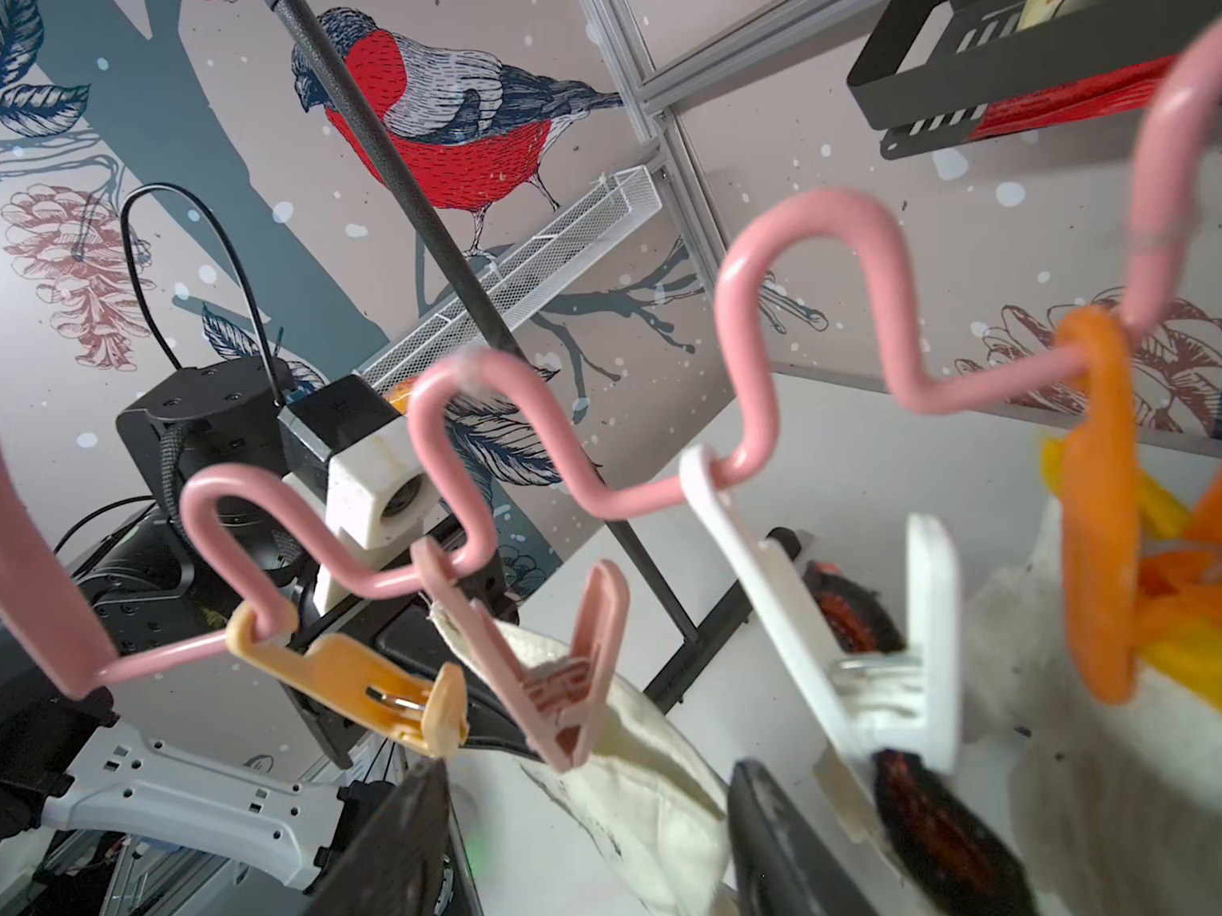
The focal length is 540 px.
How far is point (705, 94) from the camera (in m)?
0.678
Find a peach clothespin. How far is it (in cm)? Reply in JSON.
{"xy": [415, 710], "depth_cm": 19.9}
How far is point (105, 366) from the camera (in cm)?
57.6
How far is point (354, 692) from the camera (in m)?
0.187
